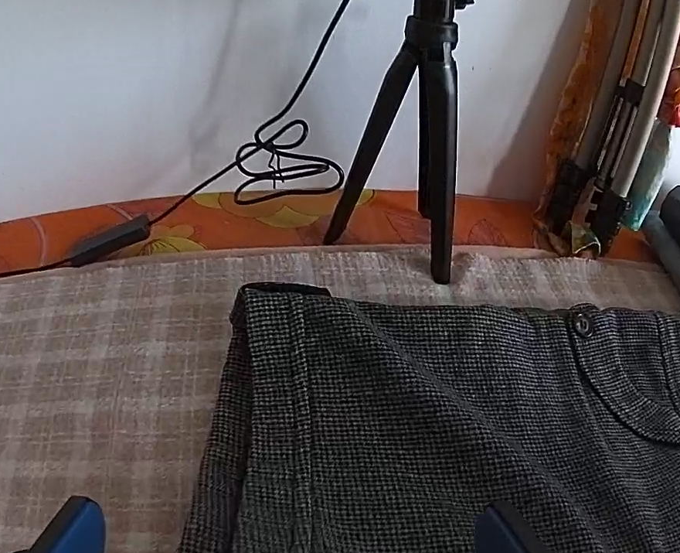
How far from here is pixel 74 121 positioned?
0.333 metres

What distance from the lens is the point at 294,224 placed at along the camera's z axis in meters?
0.373

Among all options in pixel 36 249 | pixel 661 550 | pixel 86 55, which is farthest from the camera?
pixel 36 249

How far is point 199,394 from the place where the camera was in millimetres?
251

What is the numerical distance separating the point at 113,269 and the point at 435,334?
8.88 inches

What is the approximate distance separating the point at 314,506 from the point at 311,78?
0.998ft

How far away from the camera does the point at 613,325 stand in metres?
0.301

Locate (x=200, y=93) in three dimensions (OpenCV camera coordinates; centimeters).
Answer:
(-10.4, -14.8, 34.5)

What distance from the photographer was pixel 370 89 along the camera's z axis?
0.364 meters

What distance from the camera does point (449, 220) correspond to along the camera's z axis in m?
0.318

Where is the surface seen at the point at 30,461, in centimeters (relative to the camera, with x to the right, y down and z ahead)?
(-17.0, 9.6, 20.5)

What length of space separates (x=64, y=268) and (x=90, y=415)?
0.143 metres

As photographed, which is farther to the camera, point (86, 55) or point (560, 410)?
point (86, 55)

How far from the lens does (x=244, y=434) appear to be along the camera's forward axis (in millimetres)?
226

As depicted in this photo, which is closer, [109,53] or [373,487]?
[373,487]

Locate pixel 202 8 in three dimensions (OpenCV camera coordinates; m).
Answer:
(-0.091, -0.201, 0.298)

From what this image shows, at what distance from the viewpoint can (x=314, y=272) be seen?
0.330 meters

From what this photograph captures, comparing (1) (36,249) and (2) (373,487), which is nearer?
(2) (373,487)

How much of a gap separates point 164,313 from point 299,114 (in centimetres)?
19.3

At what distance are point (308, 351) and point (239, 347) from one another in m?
0.044

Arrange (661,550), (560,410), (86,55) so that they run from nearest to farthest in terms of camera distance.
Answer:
(661,550) < (560,410) < (86,55)

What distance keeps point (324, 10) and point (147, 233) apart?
214 mm

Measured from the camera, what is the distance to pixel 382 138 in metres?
0.311
